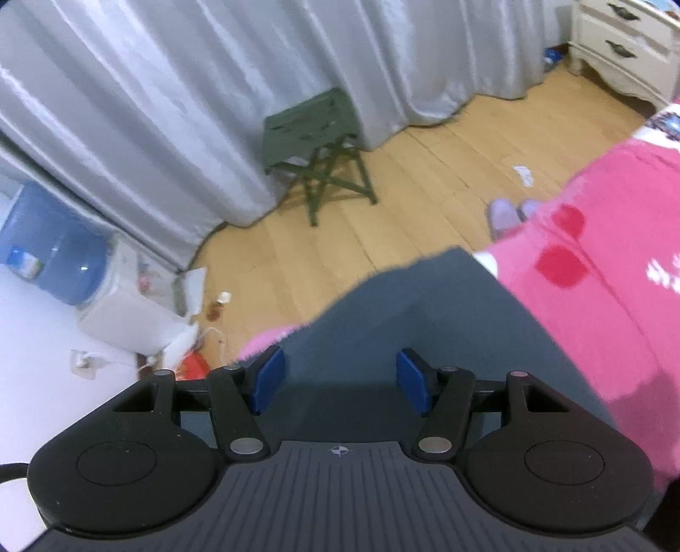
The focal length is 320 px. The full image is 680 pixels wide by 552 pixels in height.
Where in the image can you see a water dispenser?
[64,272]

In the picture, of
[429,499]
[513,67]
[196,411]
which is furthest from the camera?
[513,67]

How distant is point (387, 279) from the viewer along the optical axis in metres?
0.18

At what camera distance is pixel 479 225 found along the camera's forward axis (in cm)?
82.1

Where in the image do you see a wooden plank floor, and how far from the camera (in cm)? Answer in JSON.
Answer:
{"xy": [383, 204], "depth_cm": 97.0}

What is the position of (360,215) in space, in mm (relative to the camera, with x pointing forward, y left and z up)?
(983, -53, 199)

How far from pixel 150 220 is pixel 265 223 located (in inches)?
16.71

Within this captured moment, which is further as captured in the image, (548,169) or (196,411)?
(548,169)

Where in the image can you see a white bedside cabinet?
(616, 43)

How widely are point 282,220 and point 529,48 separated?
3.927 ft

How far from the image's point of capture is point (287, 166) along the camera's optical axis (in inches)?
34.11

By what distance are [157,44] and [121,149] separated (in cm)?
34.0

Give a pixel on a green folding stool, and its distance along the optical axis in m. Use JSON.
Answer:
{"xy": [315, 132], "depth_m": 0.872}

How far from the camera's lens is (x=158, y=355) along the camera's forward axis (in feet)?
3.35

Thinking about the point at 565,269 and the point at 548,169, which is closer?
the point at 565,269

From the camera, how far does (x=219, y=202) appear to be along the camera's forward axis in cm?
104.4

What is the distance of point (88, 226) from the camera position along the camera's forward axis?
0.74 m

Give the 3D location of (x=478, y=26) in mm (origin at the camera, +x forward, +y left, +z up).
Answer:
(794, -482, 901)

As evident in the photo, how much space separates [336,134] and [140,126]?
0.58 meters

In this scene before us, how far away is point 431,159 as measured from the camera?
98.7 centimetres

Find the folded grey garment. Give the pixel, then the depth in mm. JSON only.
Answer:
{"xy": [425, 323], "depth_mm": 160}

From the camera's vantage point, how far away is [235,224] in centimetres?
116.4
